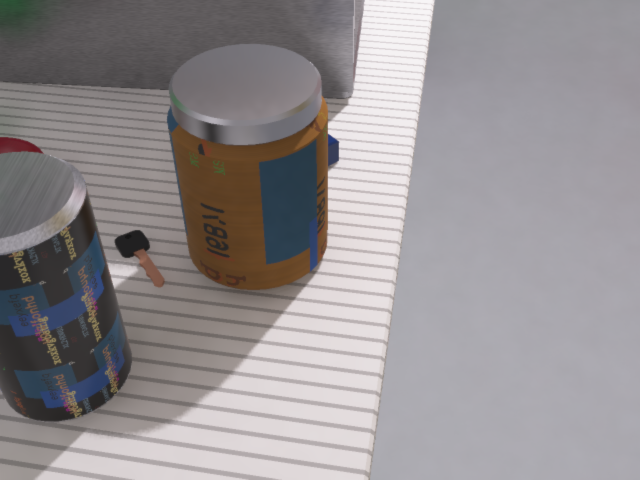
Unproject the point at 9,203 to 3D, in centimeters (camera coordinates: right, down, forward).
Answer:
(-12.7, -1.5, 31.0)

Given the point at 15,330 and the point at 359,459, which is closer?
the point at 15,330

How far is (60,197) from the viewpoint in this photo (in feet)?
1.028

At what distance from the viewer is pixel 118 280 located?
44.8cm

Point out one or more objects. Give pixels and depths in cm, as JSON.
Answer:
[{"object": "laptop", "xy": [169, 38], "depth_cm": 55.7}, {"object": "key", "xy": [138, 249], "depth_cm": 46.2}]

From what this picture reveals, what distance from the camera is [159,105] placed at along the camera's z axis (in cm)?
58.6

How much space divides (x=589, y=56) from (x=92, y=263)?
79.80 inches

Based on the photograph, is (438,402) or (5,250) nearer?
(5,250)

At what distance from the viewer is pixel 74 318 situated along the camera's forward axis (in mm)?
334

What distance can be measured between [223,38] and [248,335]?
0.243m

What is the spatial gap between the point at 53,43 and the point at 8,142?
9.5 centimetres

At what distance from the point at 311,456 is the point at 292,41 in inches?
12.18

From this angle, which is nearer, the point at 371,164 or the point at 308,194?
the point at 308,194

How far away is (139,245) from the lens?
0.465m

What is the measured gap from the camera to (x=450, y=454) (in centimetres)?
119.2

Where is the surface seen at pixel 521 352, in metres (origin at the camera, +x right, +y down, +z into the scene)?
(0.356, 0.199, 1.340)

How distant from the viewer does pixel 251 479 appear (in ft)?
1.159

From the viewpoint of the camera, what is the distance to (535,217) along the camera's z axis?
1.605 m
